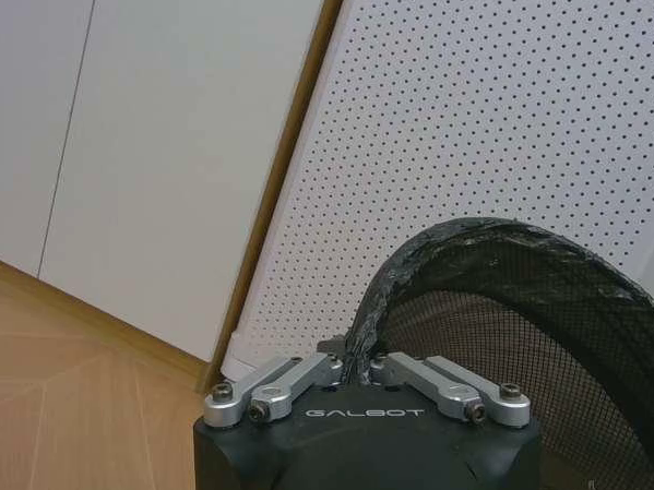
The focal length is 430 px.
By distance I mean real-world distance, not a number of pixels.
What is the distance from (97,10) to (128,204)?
0.347m

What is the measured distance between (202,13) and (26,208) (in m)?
0.517

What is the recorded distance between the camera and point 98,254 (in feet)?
2.712

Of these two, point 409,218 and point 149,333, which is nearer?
point 409,218

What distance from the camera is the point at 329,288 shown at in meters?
0.744

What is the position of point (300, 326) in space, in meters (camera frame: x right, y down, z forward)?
(-0.047, 0.147, 0.766)

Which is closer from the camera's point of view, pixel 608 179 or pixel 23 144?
pixel 608 179

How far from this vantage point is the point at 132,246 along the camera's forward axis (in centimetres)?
80.9

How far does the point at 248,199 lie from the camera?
0.747 meters

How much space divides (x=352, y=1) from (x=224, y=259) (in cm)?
48.0

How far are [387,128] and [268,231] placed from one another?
27.6 cm

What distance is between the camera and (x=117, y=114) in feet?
2.559

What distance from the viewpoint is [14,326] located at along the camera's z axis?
31.46 inches

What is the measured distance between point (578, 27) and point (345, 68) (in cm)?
34.0

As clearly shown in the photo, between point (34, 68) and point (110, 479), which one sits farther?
point (34, 68)

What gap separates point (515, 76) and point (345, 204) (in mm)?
321

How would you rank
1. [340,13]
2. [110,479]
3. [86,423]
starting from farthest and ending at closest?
[340,13]
[86,423]
[110,479]

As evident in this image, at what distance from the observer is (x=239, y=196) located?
2.459 ft

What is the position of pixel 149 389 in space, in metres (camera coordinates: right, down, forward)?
(-0.321, 0.261, 0.770)

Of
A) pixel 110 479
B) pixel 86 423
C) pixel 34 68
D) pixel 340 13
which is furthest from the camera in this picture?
pixel 34 68

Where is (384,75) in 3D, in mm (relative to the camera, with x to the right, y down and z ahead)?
(92, -269, 684)

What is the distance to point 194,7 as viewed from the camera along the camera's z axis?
721 mm

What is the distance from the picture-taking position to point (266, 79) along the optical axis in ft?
2.331
